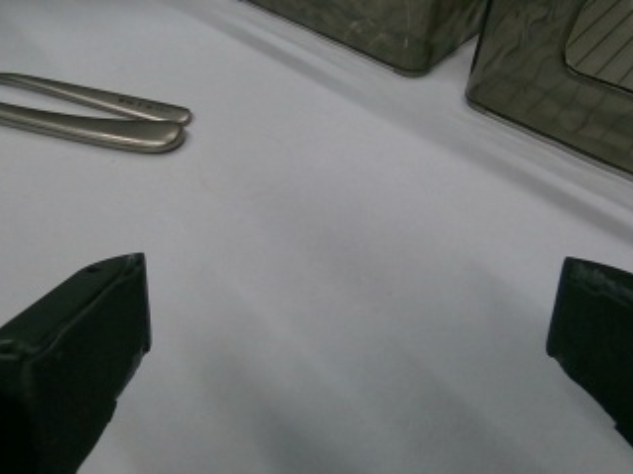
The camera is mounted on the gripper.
(1) Range to the spot at x=467, y=145?
A) 101 mm
B) 176 mm
Solution: B
(2) Using depth, how far is the spot at x=357, y=332 from the spot at x=444, y=226?
A) 51 mm
B) 31 mm
Solution: A
(3) I need to know: is the spot at x=546, y=293 over 100 mm from the camera?
A) Yes
B) No
Solution: A
(4) What's the spatial distance between the spot at x=293, y=172 and the spot at x=426, y=358?
A) 260 mm
B) 151 mm
C) 88 mm
Solution: C
(5) depth from camera for the spot at x=357, y=332
A) 20 mm
B) 70 mm
C) 37 mm
D) 131 mm
Solution: D
(6) I'd like the distance from the camera to the spot at x=426, y=358.
A) 345 mm
B) 124 mm
C) 207 mm
D) 575 mm
Solution: B
(7) What is the true 3D distance from the spot at x=467, y=145 to the spot at x=317, y=417?
A) 65 mm
B) 417 mm
C) 225 mm
D) 121 mm
Solution: D
